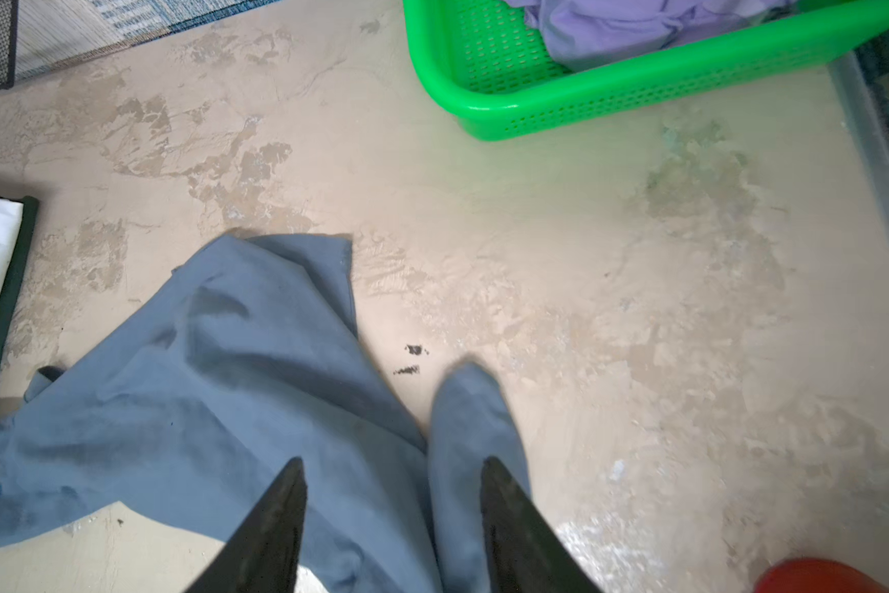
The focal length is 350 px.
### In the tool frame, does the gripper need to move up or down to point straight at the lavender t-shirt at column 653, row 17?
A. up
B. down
A

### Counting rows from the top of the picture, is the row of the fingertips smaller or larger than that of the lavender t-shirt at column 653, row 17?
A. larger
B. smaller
A

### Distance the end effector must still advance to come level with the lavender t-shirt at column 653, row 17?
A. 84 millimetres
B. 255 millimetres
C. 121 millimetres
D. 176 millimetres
B

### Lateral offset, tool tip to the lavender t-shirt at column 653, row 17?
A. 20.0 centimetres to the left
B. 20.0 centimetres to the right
B

